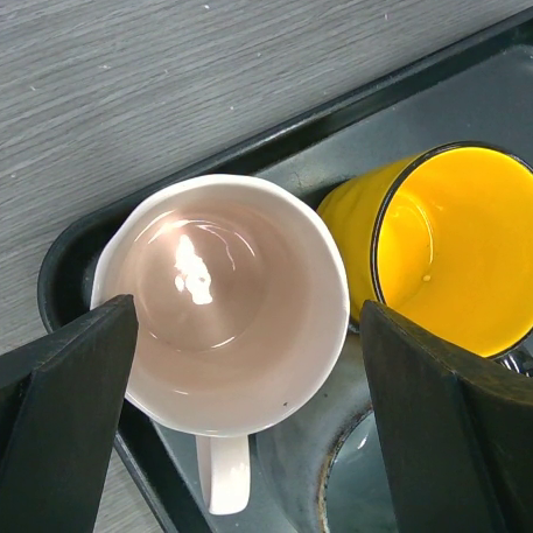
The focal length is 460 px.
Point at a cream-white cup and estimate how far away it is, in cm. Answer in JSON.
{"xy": [231, 267], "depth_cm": 23.2}
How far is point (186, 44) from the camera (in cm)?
23.2
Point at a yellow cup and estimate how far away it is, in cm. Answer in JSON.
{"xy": [446, 232], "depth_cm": 24.8}
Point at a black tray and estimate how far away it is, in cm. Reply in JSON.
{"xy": [528, 86], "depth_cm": 28.1}
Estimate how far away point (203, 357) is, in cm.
21.6
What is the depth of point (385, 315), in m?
0.125
